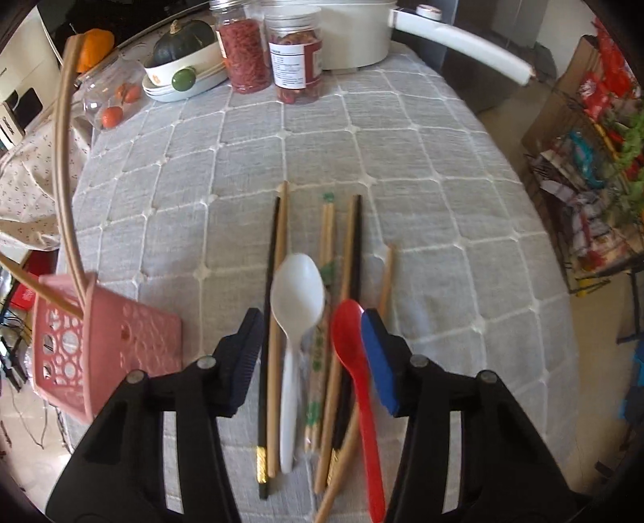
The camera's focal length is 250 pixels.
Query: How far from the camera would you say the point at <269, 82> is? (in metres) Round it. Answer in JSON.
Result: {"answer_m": 0.27}
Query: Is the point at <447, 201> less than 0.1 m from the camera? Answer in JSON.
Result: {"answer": false}
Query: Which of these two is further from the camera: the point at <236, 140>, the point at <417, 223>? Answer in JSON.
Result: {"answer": "point at <236, 140>"}
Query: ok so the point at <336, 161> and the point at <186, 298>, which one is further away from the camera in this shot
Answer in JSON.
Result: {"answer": "point at <336, 161>"}
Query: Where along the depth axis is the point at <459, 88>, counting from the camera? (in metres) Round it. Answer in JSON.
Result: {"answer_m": 0.44}
